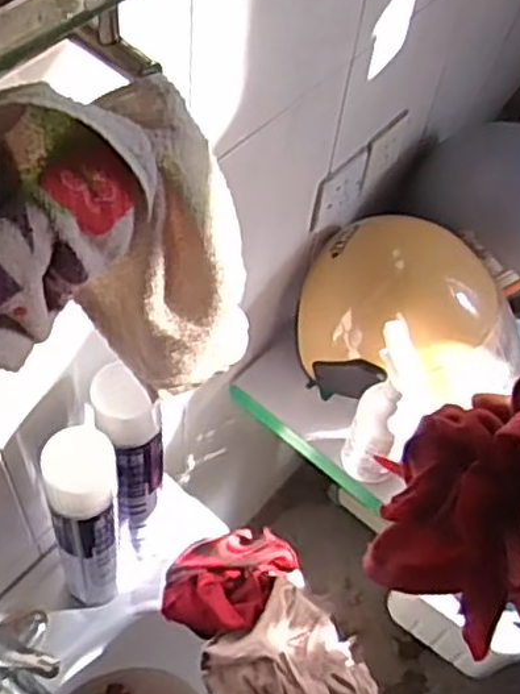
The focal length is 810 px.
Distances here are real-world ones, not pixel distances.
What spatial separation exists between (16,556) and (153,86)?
0.647m

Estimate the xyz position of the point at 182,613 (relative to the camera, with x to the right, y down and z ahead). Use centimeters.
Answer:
(-8.7, 29.3, 91.4)

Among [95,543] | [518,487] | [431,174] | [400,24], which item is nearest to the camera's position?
[518,487]

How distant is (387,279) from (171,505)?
38.1cm

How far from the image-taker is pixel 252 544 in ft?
3.139

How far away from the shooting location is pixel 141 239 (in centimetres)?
44.7

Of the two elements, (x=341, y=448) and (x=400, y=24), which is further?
(x=341, y=448)

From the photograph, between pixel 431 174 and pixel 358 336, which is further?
pixel 431 174

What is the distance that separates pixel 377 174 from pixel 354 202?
0.172ft

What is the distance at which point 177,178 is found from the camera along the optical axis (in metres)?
0.422

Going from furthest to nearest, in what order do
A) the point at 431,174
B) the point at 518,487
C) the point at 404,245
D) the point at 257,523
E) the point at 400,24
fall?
the point at 257,523
the point at 431,174
the point at 404,245
the point at 400,24
the point at 518,487

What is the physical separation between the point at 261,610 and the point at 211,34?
61.3cm

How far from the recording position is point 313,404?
3.536ft

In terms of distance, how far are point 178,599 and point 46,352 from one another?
0.361 meters

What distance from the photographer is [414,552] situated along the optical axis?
17.06 inches

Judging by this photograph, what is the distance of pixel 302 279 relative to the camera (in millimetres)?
1060

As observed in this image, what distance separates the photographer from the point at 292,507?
5.805 ft

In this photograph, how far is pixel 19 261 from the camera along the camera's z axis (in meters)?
0.379

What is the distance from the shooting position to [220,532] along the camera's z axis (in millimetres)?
1000

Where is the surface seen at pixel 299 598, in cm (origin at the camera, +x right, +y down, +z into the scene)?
(4.3, 28.3, 94.2)

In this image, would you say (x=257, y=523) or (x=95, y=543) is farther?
(x=257, y=523)

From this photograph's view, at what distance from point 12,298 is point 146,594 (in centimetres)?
63.0

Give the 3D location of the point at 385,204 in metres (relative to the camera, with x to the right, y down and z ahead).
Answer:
(0.181, -0.208, 1.176)
